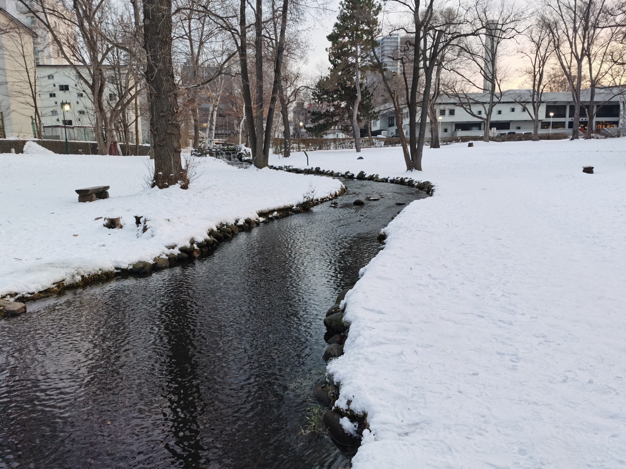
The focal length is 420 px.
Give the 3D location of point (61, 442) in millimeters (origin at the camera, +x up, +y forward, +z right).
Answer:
(-1773, 3566, -2145)

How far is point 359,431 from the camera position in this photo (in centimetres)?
339

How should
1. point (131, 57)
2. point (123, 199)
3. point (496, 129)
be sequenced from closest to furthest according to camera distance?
1. point (123, 199)
2. point (131, 57)
3. point (496, 129)

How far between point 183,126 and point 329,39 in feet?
81.7

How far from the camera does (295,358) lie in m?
4.89

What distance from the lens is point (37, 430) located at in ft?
12.2

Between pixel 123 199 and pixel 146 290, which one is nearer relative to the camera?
pixel 146 290

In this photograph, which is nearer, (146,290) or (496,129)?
(146,290)

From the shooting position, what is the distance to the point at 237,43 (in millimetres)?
20453

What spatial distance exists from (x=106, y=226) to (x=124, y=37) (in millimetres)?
12182

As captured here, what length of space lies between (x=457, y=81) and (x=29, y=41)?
141ft

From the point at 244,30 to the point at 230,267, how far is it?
1589cm

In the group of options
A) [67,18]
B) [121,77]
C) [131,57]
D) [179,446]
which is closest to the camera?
[179,446]

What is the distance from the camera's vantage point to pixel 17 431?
372 centimetres

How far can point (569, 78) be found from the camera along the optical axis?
3853 cm

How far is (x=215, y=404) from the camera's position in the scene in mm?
4039

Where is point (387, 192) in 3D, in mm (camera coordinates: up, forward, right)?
(1824, 18297, 3241)

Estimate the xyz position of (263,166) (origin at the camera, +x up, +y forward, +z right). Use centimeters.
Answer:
(399, 2455, -293)

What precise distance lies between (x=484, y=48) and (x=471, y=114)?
6734mm

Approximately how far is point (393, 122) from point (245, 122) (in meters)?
32.1

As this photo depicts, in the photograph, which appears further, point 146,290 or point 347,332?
point 146,290

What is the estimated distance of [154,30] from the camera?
42.7 feet

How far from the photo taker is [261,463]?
3.29 metres
